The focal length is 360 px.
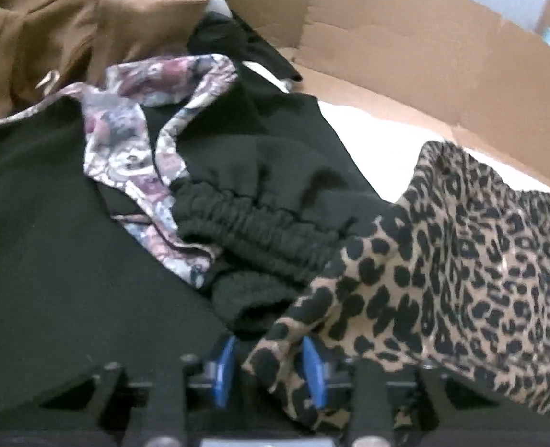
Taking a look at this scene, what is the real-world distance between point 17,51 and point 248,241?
0.844 ft

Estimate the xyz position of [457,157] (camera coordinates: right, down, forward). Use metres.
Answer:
(0.221, -0.084, 0.385)

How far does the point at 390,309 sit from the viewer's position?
195 millimetres

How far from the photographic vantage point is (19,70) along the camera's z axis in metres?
0.226

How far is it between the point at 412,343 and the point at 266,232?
117mm

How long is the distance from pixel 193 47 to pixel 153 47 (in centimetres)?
5.8

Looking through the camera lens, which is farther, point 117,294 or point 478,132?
point 478,132

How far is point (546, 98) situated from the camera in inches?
17.01

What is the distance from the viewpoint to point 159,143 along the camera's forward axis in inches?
8.74

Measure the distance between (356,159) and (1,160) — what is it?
32.7 centimetres

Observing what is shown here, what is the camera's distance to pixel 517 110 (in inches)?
18.60

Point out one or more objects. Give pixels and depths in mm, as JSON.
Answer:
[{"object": "leopard-print garment", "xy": [487, 266], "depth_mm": 300}, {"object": "elastic waistband", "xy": [262, 228], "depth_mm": 213}]

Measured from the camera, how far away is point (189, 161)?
0.723ft

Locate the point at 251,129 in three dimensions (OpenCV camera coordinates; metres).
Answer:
(-0.019, -0.080, 0.294)

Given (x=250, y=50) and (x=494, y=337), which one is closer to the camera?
(x=494, y=337)

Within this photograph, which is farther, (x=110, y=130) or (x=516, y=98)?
(x=516, y=98)

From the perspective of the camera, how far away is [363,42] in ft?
1.701

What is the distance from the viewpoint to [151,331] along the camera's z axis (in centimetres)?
16.1
